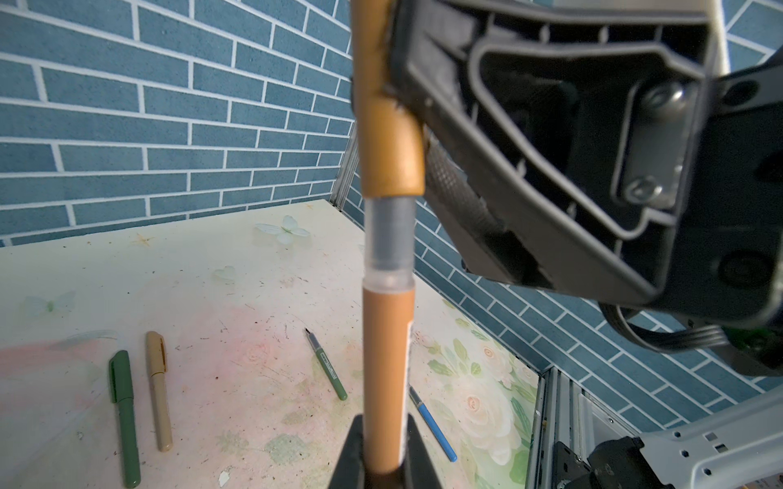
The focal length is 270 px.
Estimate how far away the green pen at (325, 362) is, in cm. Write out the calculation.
True span: about 12.3 cm
Edges: (307, 328), (345, 400)
Apparent span = sqrt((345 - 307)^2 + (400 - 328)^2) = 81 px
Depth = focal length * true span / apparent span = 270 * 12.3 / 81 = 41.0 cm
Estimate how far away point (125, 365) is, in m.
0.311
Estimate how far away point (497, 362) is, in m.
0.598
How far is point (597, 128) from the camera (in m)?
0.068
